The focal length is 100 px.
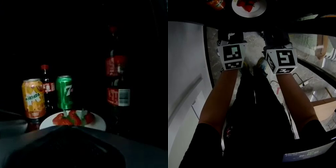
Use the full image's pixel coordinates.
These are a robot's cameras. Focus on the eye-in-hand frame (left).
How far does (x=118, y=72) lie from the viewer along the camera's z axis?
0.622ft

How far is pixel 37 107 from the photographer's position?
0.831ft

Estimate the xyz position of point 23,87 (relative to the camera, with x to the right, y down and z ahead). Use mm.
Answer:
(-159, 10, 240)

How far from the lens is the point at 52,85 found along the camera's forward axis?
313mm

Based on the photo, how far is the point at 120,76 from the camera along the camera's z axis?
18.5 cm

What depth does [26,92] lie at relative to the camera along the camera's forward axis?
239 mm

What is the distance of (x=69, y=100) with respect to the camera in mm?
315

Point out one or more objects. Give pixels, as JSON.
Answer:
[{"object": "plate", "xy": [94, 124]}]

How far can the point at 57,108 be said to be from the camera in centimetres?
33.3

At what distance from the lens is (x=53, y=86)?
0.317m

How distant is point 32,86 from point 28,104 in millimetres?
50

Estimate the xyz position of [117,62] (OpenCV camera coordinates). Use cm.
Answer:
(6.4, -4.0, 18.8)

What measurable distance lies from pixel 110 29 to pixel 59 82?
205 mm
